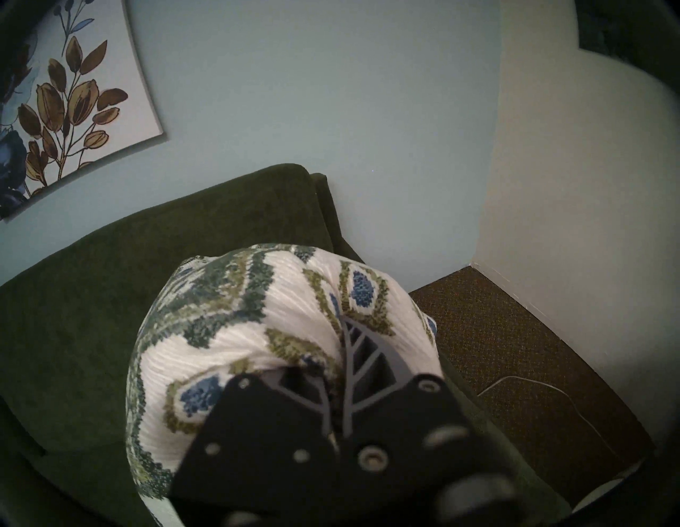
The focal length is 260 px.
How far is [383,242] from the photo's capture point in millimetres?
1149

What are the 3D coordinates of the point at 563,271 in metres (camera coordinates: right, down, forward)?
(0.962, 0.042, 0.960)

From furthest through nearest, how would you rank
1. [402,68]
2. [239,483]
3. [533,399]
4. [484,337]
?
[484,337]
[533,399]
[402,68]
[239,483]

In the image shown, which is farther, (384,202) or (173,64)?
(384,202)

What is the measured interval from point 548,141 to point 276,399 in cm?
120.5

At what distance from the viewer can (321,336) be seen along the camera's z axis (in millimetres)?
99

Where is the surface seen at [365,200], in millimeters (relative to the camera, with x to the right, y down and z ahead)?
(113, -235, 984)

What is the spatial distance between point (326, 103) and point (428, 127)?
409 millimetres

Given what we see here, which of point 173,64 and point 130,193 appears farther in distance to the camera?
point 130,193

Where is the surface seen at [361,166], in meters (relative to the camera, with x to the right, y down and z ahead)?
(0.092, -0.337, 0.900)

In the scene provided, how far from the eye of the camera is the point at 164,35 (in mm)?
480

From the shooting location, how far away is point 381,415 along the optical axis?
0.210ft

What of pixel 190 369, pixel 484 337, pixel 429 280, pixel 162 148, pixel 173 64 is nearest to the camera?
pixel 190 369

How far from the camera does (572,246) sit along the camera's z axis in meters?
0.88

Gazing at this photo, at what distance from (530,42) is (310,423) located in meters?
1.24

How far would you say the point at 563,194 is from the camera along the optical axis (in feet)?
2.78

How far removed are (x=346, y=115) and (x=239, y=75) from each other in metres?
0.33

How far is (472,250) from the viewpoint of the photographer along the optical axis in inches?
57.45

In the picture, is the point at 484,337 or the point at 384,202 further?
the point at 484,337

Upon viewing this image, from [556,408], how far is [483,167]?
1.08 metres

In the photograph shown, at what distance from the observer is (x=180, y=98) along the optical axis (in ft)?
1.92

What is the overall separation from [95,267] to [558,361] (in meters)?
1.61

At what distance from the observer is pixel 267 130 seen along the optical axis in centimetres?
71.7
